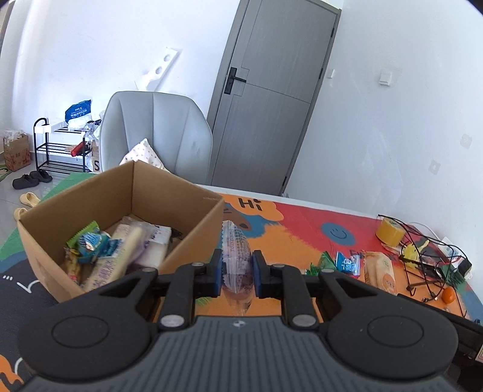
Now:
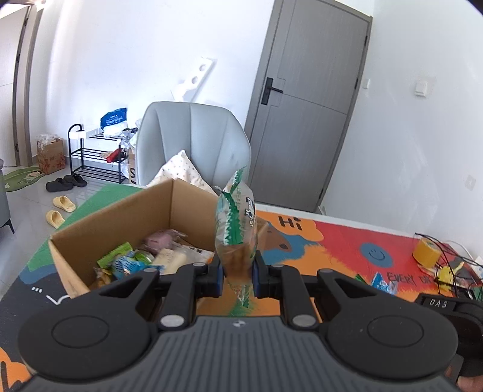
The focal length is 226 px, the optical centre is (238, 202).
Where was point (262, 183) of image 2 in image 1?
[225, 171]
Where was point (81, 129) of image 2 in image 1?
[45, 123]
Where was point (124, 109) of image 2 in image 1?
[89, 101]
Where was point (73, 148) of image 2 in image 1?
[38, 143]
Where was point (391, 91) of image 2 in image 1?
[356, 80]
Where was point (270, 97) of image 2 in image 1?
[233, 87]
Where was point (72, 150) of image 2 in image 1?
[38, 145]
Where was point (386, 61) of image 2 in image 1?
[352, 52]
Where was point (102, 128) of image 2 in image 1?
[67, 121]
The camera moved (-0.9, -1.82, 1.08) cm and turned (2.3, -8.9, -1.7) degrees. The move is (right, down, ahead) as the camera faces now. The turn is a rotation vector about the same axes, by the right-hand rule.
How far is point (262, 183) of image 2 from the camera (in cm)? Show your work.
Match in image 1: (225, 171)
Lens distortion: small
Without the rotation = (225, 171) rotated by (-2.3, 8.9, 1.7) degrees = (261, 180)
Shift in y = 180 − 183 = -3 px, too small to triangulate
Estimated depth ≈ 197.7 cm
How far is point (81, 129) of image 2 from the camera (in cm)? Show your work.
Match in image 1: (45, 123)
Lens distortion: too large to triangulate
Estimated depth ≈ 171.0 cm
